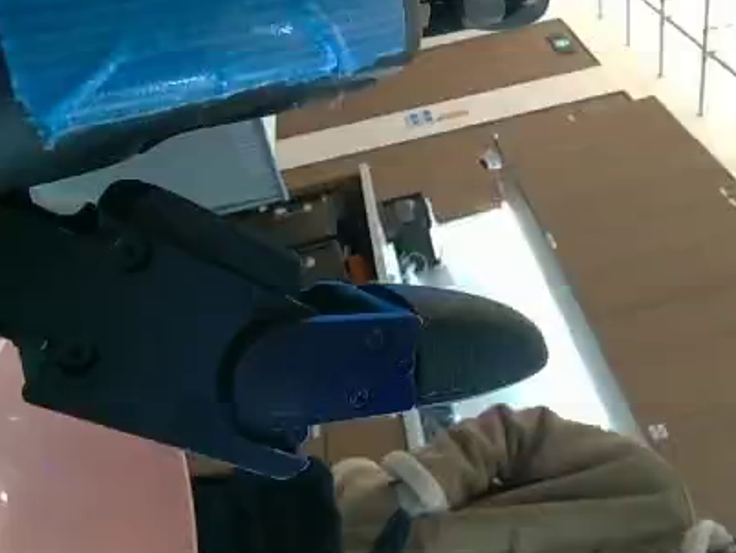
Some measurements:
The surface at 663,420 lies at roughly 2.30 meters from the camera.
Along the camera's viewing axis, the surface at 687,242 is 2.83 meters out.
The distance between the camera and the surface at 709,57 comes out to 3.67 meters.
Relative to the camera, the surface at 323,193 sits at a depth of 3.87 meters.
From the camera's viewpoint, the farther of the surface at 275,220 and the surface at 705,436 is the surface at 275,220.
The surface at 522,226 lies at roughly 3.22 meters from the camera.
